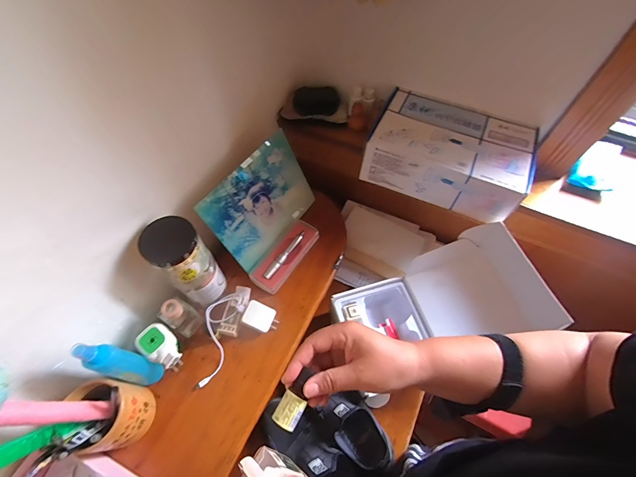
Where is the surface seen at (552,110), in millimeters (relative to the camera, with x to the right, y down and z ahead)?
(488, -267, 653)

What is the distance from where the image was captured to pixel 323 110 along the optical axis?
816 mm

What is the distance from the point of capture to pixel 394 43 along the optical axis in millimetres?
699

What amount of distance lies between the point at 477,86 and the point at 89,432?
2.987 feet

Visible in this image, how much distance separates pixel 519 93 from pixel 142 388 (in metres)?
0.911

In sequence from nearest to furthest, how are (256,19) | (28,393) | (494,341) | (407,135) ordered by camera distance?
(494,341) < (28,393) < (407,135) < (256,19)

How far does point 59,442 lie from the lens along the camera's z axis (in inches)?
15.57

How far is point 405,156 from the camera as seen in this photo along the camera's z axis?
617 millimetres

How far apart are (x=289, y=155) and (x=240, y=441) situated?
1.822ft

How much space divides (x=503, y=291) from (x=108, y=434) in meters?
0.771

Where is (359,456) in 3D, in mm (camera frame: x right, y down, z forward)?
(78, 410, 590)

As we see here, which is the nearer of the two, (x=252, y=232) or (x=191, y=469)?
(x=191, y=469)

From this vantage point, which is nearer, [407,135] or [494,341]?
[494,341]

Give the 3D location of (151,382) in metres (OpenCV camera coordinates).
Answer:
(-0.298, 0.258, 0.563)

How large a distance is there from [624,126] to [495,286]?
0.591m

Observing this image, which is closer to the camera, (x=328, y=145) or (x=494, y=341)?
(x=494, y=341)

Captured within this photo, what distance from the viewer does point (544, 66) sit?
51.5 cm

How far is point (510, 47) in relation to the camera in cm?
49.4

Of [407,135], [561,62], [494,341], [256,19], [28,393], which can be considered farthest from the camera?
[256,19]

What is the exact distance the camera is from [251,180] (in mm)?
638

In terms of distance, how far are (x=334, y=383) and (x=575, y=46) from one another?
0.549 m

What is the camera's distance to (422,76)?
0.732 m

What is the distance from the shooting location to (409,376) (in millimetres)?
315
